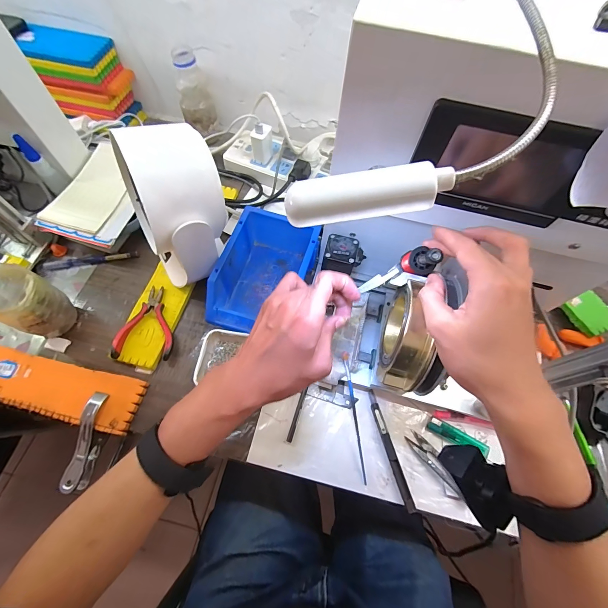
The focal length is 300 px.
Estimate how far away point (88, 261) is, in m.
0.50
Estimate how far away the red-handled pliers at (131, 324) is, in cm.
44.2
